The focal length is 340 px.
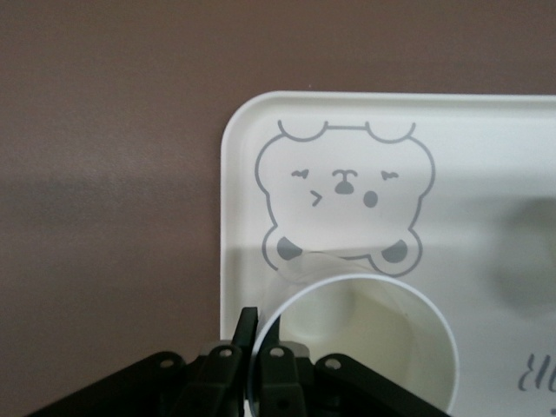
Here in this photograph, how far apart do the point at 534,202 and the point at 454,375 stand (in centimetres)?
12.0

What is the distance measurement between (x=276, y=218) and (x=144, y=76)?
11.5 centimetres

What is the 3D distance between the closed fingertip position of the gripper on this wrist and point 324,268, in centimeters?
4.7

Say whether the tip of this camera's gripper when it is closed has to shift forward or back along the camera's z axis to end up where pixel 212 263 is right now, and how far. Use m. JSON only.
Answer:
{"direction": "forward", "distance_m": 0.042}

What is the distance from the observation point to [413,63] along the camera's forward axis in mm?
193

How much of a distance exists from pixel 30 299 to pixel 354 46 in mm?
252

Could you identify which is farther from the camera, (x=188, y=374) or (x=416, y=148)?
(x=416, y=148)

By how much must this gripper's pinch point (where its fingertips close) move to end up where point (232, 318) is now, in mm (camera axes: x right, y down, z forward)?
(-19, 2, 39)

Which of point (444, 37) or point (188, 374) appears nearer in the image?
point (188, 374)

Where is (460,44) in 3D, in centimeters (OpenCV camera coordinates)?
(10.3, -9.6, 19.1)

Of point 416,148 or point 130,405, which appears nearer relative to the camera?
point 130,405

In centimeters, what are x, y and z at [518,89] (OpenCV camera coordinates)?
(13.7, -7.0, 19.2)

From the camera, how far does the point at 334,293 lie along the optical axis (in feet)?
0.671

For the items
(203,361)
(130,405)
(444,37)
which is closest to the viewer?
(130,405)

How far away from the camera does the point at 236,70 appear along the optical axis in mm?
197

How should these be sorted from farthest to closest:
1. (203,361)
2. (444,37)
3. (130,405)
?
(444,37) → (203,361) → (130,405)

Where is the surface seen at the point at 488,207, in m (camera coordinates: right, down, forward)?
(0.121, -0.003, 0.195)

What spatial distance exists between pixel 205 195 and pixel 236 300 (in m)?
0.066

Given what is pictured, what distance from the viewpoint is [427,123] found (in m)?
0.192

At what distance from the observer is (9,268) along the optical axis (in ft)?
0.693

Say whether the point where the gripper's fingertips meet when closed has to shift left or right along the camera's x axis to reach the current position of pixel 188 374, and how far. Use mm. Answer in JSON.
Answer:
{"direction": "left", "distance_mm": 21}

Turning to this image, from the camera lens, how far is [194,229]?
205 millimetres

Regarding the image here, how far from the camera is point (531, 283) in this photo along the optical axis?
198mm

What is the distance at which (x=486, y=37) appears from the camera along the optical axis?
0.190m

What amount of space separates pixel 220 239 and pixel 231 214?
1.9cm

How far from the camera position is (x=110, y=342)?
21.2 centimetres

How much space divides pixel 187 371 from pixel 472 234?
0.171 m
